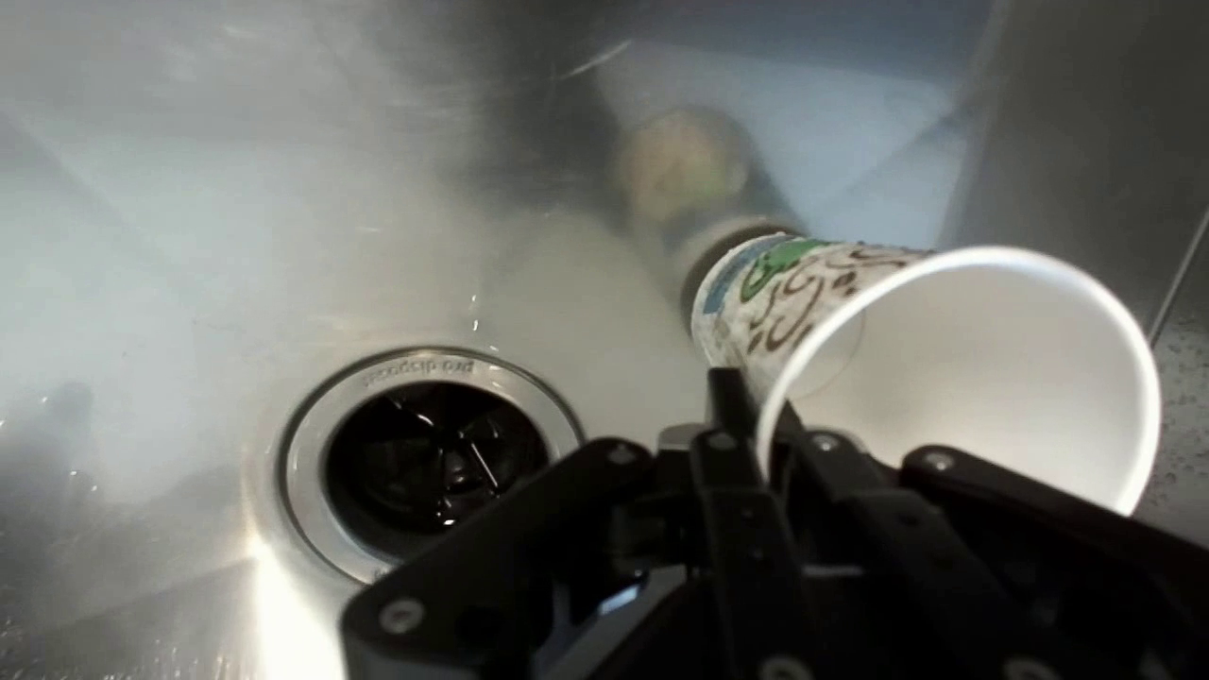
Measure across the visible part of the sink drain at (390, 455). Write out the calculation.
True size ≈ 10.6 cm
Edge pixels: (294, 519), (519, 370)
Size in the image = √((519 − 294)² + (519 − 370)²) = 270 px
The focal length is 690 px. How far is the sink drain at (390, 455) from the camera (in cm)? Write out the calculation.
Distance = focal length × true size / size in the image = 690 × 10.6 / 270 = 27.1 cm
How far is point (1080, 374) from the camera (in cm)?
15.4
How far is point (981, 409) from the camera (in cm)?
18.0
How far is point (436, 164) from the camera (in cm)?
22.1
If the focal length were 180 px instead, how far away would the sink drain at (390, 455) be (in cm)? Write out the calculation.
Distance = focal length × true size / size in the image = 180 × 10.6 / 270 = 7.1 cm
